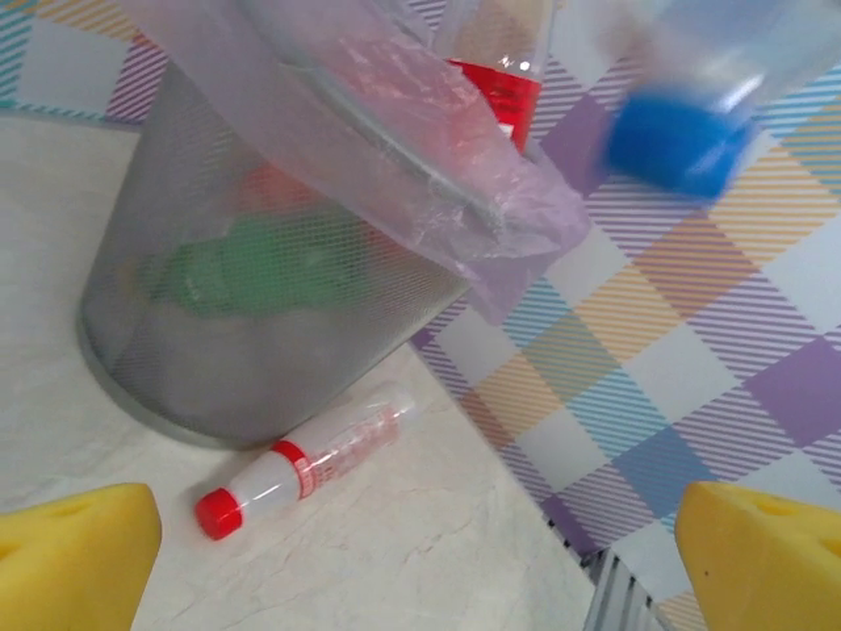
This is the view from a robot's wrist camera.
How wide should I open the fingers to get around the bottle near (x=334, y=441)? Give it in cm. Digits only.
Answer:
4.5
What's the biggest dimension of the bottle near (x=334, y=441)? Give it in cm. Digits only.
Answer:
20.1
